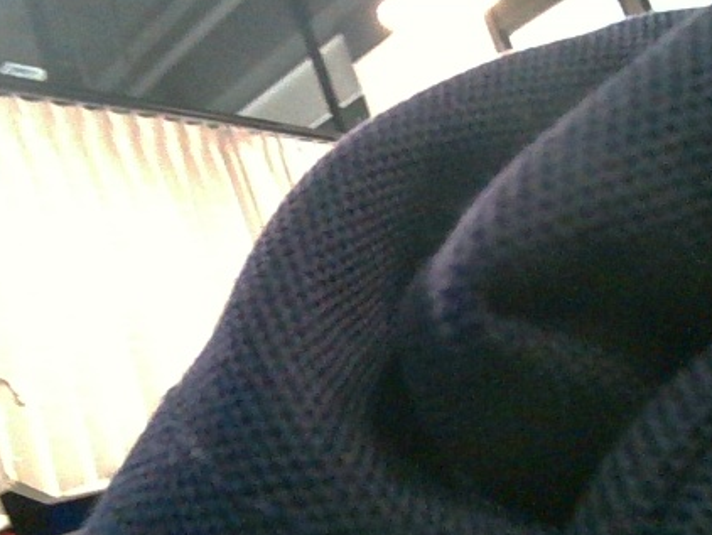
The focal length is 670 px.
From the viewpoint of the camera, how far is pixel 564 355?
0.06m

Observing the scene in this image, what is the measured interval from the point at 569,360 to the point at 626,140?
20 millimetres

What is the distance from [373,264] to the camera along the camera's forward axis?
2.49 inches

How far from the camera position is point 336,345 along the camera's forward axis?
0.06 meters

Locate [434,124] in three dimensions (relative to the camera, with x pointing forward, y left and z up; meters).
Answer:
(0.067, -0.008, 0.014)

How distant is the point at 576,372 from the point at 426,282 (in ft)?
0.05

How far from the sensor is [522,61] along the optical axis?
0.07m

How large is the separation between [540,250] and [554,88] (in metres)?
0.02

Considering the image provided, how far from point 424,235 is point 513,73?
0.02 metres

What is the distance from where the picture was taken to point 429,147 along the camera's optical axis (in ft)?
0.22

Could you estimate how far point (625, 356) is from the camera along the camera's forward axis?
0.06m

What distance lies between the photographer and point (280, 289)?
0.200 ft

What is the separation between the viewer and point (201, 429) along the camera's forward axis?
5.9cm

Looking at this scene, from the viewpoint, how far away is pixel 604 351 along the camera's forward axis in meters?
0.06

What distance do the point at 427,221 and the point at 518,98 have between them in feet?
0.05

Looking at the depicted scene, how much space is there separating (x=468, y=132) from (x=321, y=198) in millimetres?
16

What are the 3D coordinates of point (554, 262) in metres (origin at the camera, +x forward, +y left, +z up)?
(0.057, -0.017, 0.000)

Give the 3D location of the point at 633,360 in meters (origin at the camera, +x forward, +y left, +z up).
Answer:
(0.060, -0.025, -0.009)
